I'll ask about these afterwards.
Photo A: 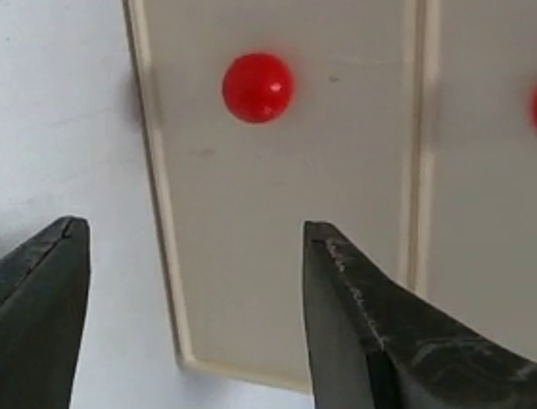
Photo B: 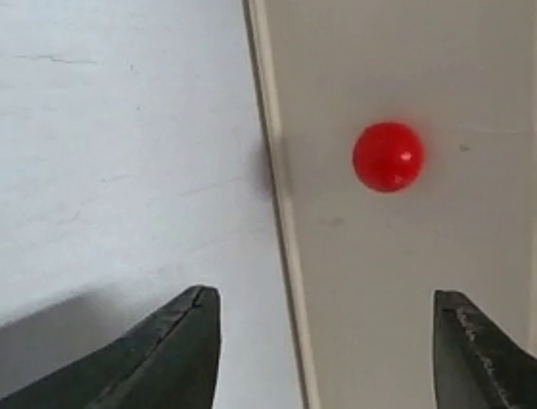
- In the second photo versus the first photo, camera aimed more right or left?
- Left.
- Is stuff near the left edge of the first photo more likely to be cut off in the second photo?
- No.
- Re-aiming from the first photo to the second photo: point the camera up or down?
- Up.
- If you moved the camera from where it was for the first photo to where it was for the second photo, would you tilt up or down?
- Up.
